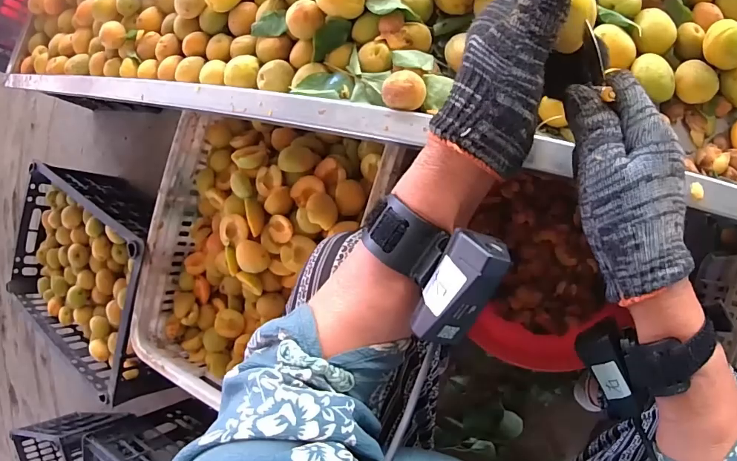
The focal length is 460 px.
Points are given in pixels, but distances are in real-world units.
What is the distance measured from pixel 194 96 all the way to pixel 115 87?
0.469ft

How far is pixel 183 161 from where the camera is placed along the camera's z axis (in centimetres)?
67.8

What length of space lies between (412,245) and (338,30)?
0.804 feet

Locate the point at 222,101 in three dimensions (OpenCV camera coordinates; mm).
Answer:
(-144, -124, 419)

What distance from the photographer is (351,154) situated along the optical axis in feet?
2.10

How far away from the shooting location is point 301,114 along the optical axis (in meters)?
0.39

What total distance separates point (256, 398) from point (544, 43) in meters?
0.27

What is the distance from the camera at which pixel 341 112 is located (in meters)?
0.38

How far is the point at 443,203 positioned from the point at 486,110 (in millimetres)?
61

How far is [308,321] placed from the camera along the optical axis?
295 mm

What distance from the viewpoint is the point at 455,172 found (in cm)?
25.5

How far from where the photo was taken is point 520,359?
486 mm

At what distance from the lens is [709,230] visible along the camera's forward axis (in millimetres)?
628

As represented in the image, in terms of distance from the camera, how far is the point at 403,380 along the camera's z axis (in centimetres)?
37.8

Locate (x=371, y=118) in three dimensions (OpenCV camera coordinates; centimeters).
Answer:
(0.2, -9.1, 36.7)

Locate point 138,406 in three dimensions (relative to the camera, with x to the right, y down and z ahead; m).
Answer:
(-0.595, 0.454, 1.006)

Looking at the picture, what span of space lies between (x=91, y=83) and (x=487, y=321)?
59.6 cm
